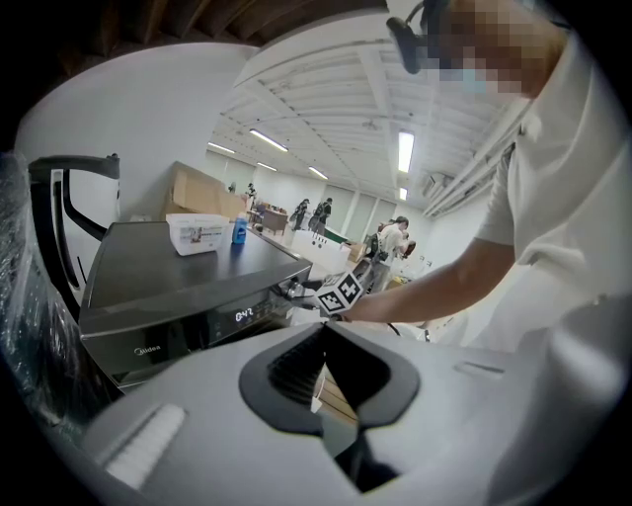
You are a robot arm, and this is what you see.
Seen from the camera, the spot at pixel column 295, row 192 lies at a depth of 5.02 metres.
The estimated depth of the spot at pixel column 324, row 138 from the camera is 2.88 metres.
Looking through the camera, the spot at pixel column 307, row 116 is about 2.11 metres away.
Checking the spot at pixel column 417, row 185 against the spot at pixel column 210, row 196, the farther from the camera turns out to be the spot at pixel column 417, row 185.
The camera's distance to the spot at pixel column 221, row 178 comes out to 4.77 metres.
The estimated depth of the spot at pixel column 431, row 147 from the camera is 1.73 metres.
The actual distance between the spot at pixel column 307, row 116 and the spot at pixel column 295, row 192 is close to 2.99 metres.
